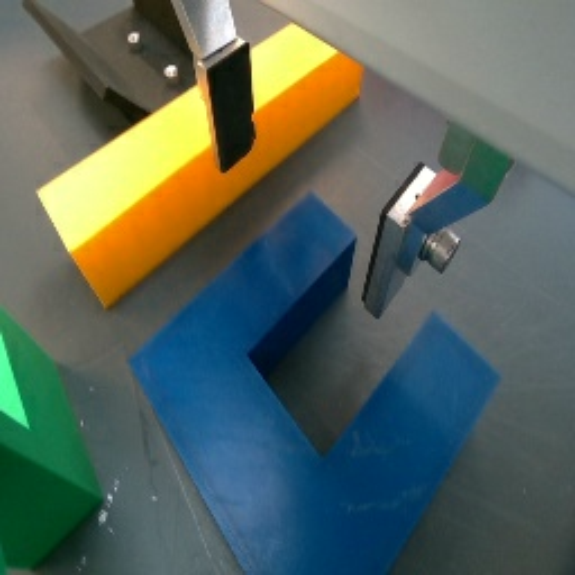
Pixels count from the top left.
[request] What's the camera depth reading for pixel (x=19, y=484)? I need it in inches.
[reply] 4.0 inches
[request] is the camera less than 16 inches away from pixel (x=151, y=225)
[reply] yes
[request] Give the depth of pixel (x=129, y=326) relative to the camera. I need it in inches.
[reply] 6.9 inches
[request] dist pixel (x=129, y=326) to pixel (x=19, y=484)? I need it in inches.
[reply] 3.1 inches
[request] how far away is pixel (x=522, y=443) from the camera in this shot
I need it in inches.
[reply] 5.8 inches
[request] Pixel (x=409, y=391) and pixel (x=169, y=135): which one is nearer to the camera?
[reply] pixel (x=409, y=391)
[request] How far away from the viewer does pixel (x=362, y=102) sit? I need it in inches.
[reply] 9.8 inches
